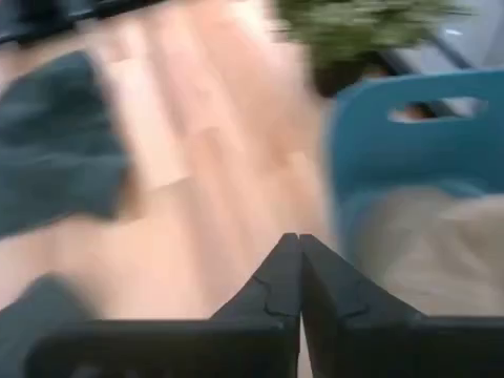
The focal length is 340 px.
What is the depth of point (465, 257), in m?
0.190
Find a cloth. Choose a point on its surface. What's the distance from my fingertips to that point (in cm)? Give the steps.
Where the fingertips would meet: pixel (300, 249), depth ≈ 10.9 cm
Cloth: pixel (33, 168), depth ≈ 29.2 cm
Ahead = object depth - fingertip depth = 29.2 - 10.9 = 18.3 cm
Right of the fingertips ≈ -21.4 cm
Down from the fingertips ≈ -3.8 cm
Straight-line distance = sqrt(ahead^2 + right^2 + down^2) = sqrt(18.3^2 + (-21.4)^2 + (-3.8)^2) = 28.4 cm
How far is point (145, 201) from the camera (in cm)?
32.7
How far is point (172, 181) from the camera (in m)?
0.336
